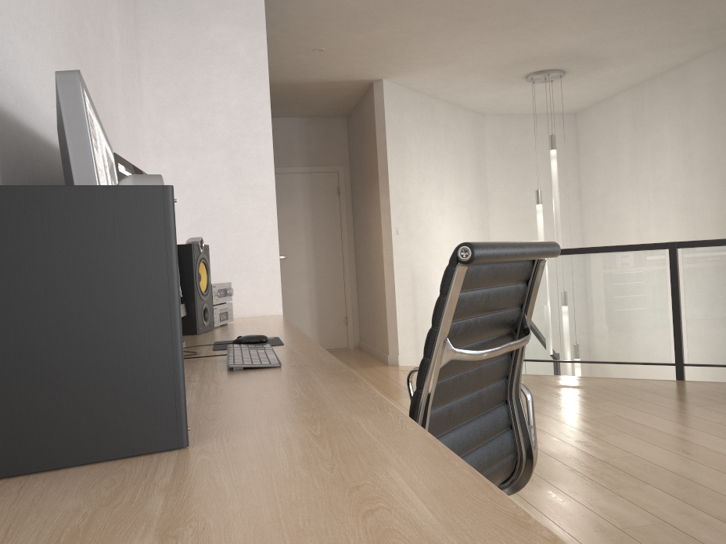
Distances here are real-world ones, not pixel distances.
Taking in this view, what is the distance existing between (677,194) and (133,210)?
269 inches

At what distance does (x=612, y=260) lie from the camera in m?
5.23

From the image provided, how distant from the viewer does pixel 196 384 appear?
1369mm

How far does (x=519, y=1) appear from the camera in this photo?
471 centimetres

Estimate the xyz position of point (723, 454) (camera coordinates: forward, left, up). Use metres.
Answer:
(3.16, -1.65, -0.84)

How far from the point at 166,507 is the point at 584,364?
8541 mm

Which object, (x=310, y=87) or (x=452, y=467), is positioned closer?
(x=452, y=467)

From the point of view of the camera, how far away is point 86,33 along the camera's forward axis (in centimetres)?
199

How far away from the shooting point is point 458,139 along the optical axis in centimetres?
779

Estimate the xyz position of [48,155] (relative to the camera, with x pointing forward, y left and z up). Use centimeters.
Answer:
(148, 67, 25)

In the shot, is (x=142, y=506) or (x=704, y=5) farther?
(x=704, y=5)

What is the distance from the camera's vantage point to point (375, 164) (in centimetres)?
666

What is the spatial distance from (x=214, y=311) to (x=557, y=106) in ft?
21.3

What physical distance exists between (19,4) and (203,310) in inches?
56.4

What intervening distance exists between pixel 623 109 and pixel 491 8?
3.39 m

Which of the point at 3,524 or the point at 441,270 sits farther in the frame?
the point at 441,270

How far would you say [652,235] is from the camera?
7182 mm

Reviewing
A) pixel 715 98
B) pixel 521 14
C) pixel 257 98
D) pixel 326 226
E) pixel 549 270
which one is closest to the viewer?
pixel 257 98

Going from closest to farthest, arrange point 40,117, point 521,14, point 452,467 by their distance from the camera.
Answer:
point 452,467
point 40,117
point 521,14

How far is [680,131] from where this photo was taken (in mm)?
6643

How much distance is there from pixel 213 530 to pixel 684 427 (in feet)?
12.0

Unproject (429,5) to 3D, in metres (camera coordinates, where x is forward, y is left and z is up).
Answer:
(4.70, -0.46, 1.81)

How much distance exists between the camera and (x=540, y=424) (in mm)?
3928
